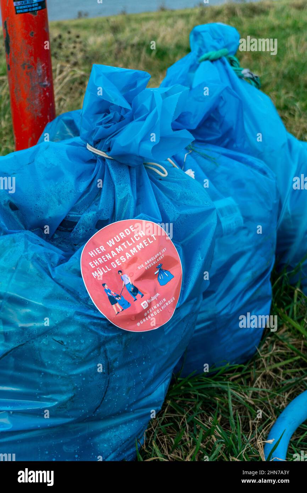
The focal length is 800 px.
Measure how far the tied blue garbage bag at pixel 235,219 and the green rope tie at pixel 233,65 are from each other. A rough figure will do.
0.4 metres
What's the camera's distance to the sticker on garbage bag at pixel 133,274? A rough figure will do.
1.2 metres
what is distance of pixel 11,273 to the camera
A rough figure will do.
1.2 metres
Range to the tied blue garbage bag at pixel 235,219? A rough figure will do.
1.4 metres
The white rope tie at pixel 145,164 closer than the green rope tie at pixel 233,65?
yes
